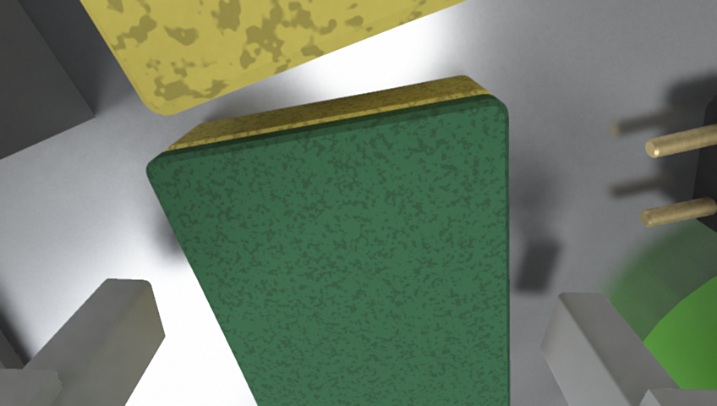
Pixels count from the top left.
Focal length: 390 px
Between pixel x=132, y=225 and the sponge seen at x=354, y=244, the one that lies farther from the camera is pixel x=132, y=225.
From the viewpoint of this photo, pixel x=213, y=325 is 12.6 centimeters away.
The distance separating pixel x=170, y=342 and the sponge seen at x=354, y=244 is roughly 8.9 centimeters.
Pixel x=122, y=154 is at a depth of 9.8 centimeters.
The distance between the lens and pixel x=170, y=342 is 13.0 centimeters.
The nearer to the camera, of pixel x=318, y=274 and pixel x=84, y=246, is pixel x=318, y=274.
